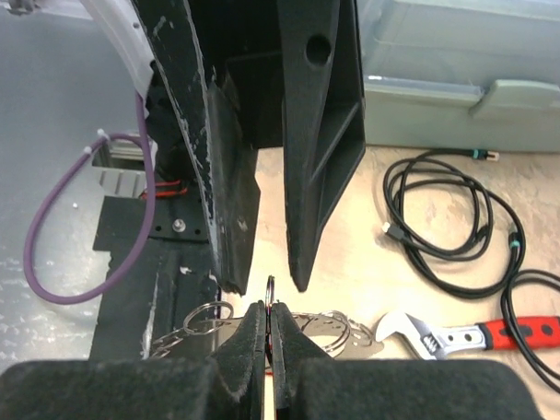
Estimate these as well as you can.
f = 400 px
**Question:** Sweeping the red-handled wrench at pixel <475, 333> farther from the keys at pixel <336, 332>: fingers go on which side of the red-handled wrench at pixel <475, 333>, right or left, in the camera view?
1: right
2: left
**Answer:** 2: left

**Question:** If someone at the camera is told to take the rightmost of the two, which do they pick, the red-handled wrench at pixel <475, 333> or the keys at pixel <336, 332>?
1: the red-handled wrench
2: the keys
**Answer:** 1: the red-handled wrench

